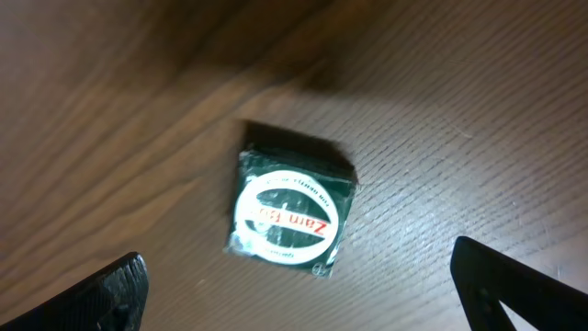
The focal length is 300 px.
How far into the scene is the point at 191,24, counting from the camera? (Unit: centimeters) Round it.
It's 16cm away.
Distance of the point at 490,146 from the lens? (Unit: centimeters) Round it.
Roughly 16cm from the viewpoint.
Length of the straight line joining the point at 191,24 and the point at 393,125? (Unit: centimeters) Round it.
Estimated: 12cm.
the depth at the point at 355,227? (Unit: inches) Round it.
Depth: 7in.
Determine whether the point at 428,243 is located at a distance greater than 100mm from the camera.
Yes
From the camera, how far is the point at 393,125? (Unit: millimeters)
Somewhere near 164mm.
